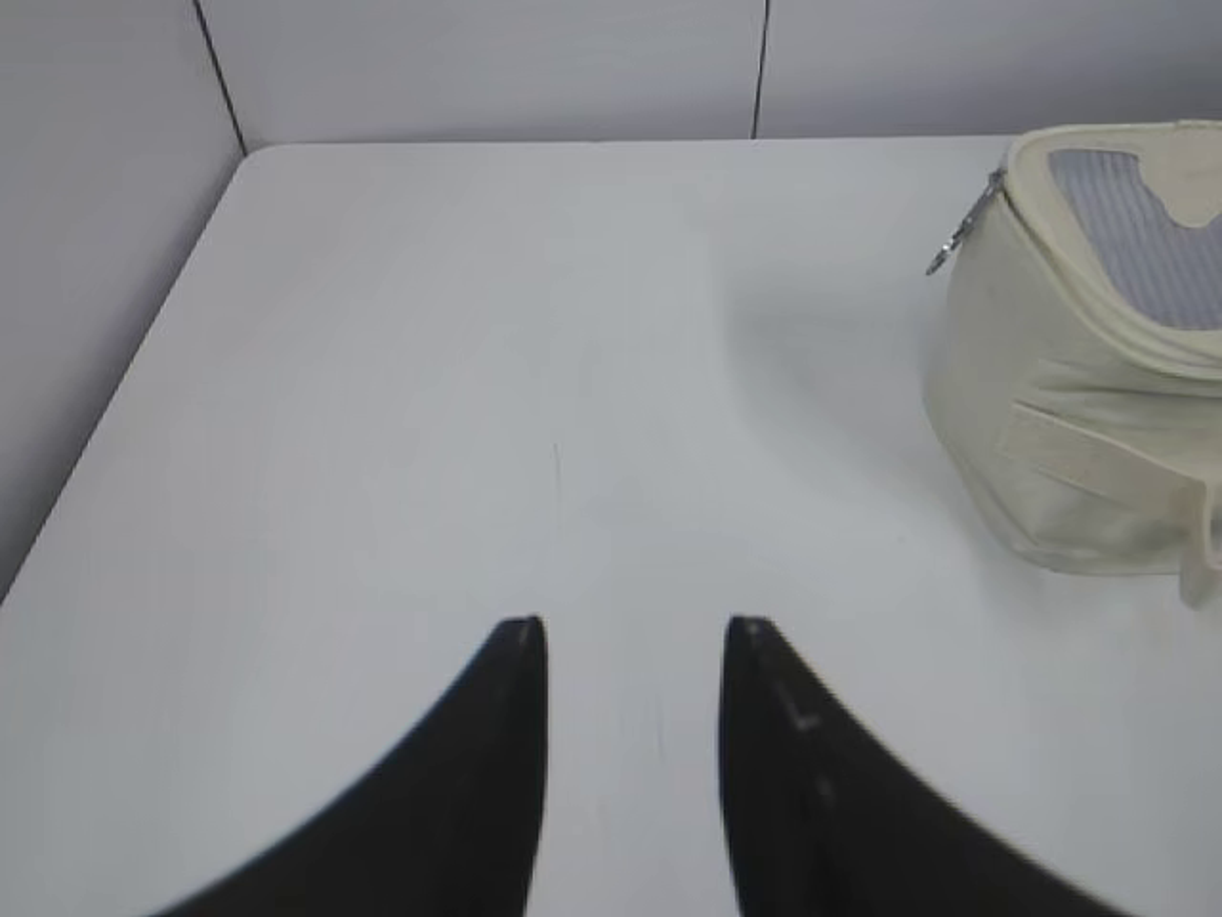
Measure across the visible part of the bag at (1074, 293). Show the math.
Physical size ≈ 19.7 cm
Endpoints: (1074, 128), (1074, 572)
Apparent size = 572 - 128 = 444 px
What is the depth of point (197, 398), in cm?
51.6
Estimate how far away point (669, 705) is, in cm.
38.5
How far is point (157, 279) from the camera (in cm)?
60.3
